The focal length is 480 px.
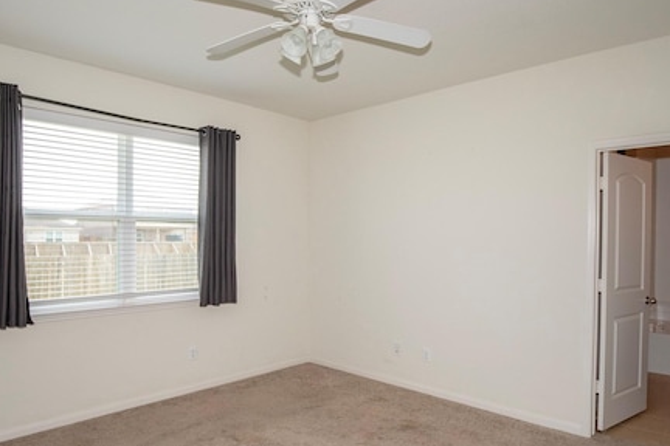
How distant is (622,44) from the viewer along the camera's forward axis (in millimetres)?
3319

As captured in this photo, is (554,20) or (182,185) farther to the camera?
(182,185)

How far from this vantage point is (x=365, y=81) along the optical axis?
4059 mm

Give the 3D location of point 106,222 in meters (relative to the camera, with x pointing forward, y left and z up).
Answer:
(3.82, 1.85, 0.00)

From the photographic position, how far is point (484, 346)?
398cm

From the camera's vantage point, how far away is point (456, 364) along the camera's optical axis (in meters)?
4.14

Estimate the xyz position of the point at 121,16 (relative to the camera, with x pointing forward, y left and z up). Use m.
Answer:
(2.86, 1.27, 1.23)

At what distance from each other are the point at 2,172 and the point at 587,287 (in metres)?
4.10

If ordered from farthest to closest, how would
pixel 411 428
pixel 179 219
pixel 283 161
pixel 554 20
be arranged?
1. pixel 283 161
2. pixel 179 219
3. pixel 411 428
4. pixel 554 20

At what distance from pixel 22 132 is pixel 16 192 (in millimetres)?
444

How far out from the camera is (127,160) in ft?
13.0

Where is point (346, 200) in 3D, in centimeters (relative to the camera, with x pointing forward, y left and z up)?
(509, -12, 23)

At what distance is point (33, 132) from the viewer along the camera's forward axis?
3422mm

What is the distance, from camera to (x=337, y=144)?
204 inches

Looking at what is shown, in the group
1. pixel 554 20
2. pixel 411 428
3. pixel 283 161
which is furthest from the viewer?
pixel 283 161

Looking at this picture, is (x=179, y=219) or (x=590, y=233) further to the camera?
(x=179, y=219)

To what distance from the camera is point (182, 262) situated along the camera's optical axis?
172 inches

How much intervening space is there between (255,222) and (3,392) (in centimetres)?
253

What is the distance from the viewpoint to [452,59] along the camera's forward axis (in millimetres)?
3569

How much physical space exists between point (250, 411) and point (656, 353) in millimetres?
4302

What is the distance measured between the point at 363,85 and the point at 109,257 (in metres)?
2.58

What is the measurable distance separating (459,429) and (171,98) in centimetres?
361

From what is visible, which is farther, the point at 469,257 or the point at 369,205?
the point at 369,205
